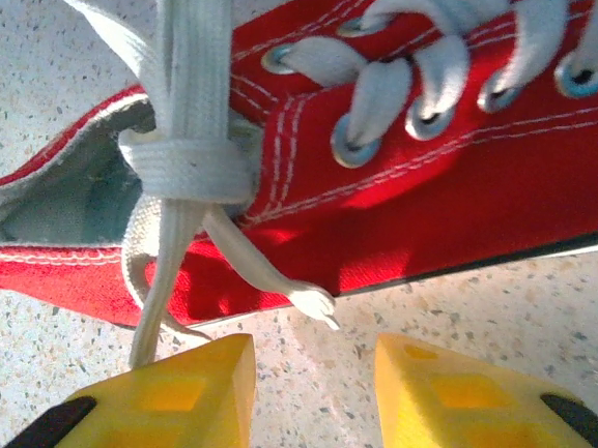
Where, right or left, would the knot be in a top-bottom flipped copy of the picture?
left
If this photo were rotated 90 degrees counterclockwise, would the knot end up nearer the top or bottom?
bottom
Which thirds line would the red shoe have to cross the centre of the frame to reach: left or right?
left
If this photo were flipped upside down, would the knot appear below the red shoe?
no
